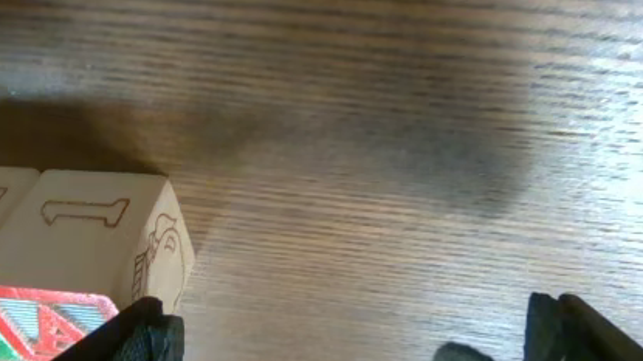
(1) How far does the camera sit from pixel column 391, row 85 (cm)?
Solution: around 8.8 centimetres
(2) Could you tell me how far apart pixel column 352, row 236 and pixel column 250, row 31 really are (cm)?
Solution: around 5.4 centimetres
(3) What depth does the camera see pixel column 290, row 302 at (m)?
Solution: around 0.140 metres
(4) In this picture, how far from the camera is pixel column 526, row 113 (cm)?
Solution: around 8.8 centimetres
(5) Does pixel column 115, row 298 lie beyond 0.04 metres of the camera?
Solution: yes
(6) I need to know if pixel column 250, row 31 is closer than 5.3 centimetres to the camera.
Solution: no
